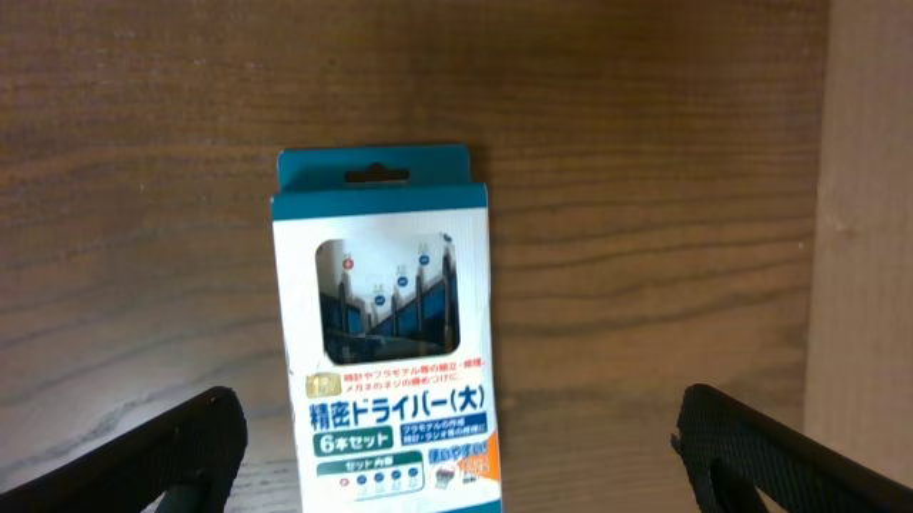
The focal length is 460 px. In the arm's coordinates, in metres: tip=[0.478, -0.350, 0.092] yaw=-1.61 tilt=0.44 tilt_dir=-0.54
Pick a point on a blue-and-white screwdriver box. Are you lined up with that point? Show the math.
Blue-and-white screwdriver box: at (378, 207)
Spot straight below the gripper: (406, 339)
Offset right in the image ≈ -0.011 m
Offset up in the image ≈ 0.049 m
Image right, in the arm's axes = (cos(yaw), sin(yaw)) = (cos(-1.61), sin(-1.61)) = (-0.039, -0.999)
Image up, in the arm's axes = (-sin(yaw), cos(yaw)) = (0.999, -0.039)
Move = offset right × image right + offset up × image up = -0.011 × (-0.039, -0.999) + 0.049 × (0.999, -0.039) = (0.049, 0.009) m
Target = tip + move = (0.478, -0.350) + (0.049, 0.009) = (0.527, -0.341) m
Length of the move = √(0.049² + 0.009²) = 0.050 m
Lined up (within 0.02 m)? 0.050 ≥ 0.02, so no
